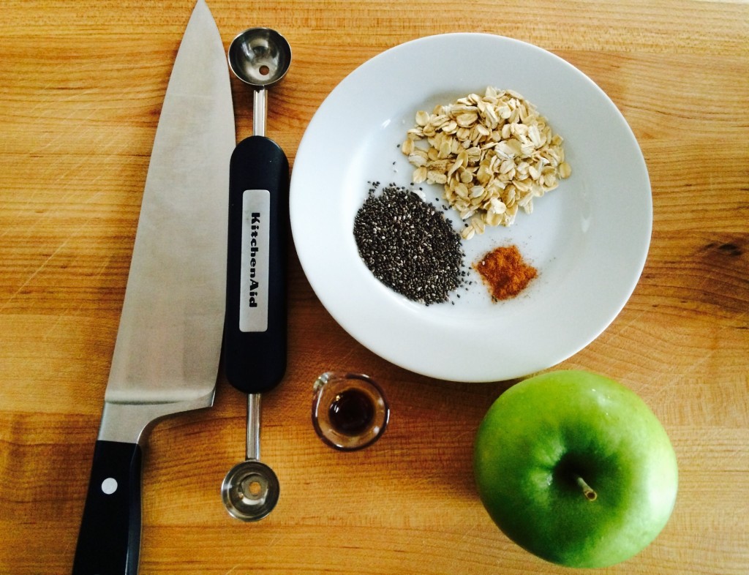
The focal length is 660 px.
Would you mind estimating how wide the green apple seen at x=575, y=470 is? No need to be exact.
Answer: Around 8 centimetres
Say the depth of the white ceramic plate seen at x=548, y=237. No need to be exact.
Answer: Around 32 centimetres
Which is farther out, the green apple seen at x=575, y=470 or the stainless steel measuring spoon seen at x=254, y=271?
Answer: The stainless steel measuring spoon
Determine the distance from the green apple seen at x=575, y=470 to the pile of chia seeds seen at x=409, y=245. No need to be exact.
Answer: Around 12 centimetres
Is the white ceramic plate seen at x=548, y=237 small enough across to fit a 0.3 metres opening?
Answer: Yes
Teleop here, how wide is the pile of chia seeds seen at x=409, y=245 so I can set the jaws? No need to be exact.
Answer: Around 6 centimetres
